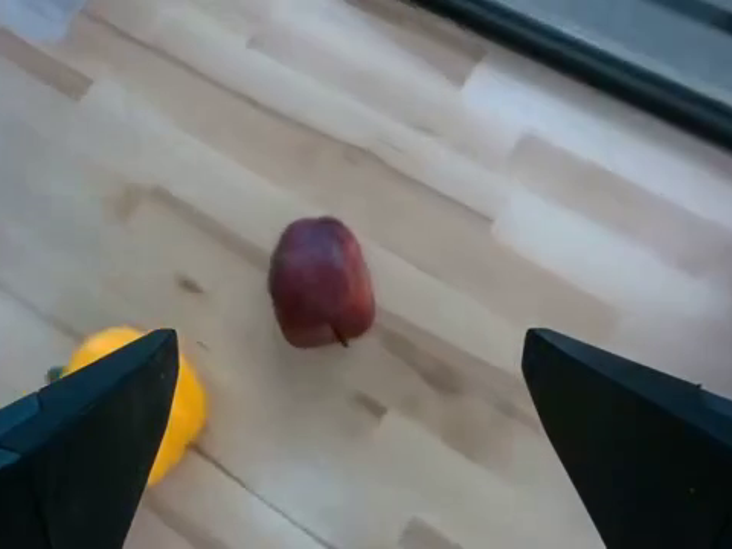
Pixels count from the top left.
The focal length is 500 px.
Operator: Estimate how far from the lens the dark maroon round fruit @ column 322, row 282 is. No need to be exact. Answer in a sentence.
Robot: The distance between the camera and the dark maroon round fruit @ column 322, row 282 comes out to 27 cm.
Operator: depth of pixel column 214, row 115
No need to be exact. Answer in a sentence.
Robot: From where the picture was taken, pixel column 214, row 115 is about 37 cm away.
Operator: what's the gap in depth from pixel column 418, row 504 to pixel column 636, row 260
No need to be exact. Answer in a sentence.
Robot: How much farther pixel column 636, row 260 is than pixel column 418, row 504 from the camera: 5 cm.
Operator: What depth does the camera see pixel column 394, row 490 at? No need to be exact. Answer in a sentence.
Robot: From the lens, pixel column 394, row 490 is about 30 cm away.
Operator: What distance separates pixel column 377, row 436 from the camera? No need to be exact. Answer in a sentence.
Robot: From where the picture was taken, pixel column 377, row 436 is about 31 cm away.
Operator: is pixel column 220, row 151 closer than 72 cm to the camera
Robot: yep
Operator: How far into the scene is pixel column 406, row 237, counting from the camera? No need to be exact. Answer in a sentence.
Robot: From where the picture was taken, pixel column 406, row 237 is about 34 cm away.
Operator: I want to know how far the dark maroon round fruit @ column 322, row 282 is from pixel column 418, row 504. No need to be exact. Answer in a sentence.
Robot: A string stretched from the dark maroon round fruit @ column 322, row 282 to pixel column 418, row 504 would measure 15 cm.
